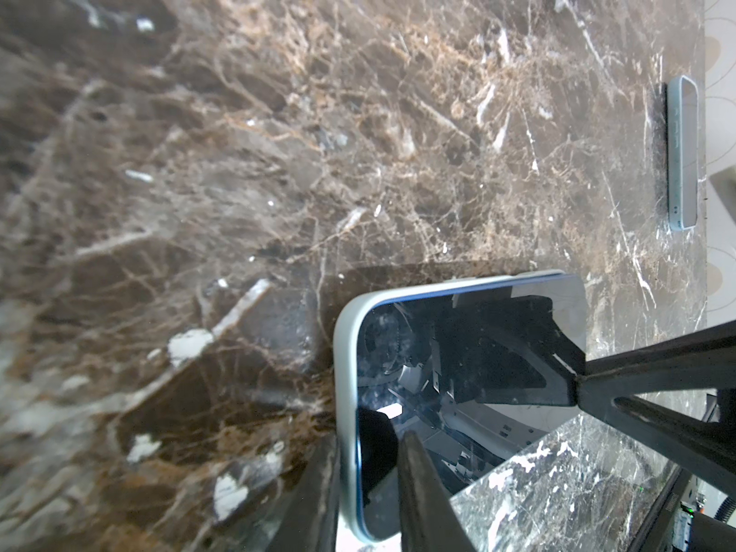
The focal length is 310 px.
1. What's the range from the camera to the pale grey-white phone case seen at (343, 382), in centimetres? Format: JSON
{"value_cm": 9.1}
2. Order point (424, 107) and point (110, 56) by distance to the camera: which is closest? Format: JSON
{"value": "point (110, 56)"}
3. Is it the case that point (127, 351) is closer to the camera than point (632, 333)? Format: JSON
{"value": true}
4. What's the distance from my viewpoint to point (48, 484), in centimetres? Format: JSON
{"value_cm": 6.2}
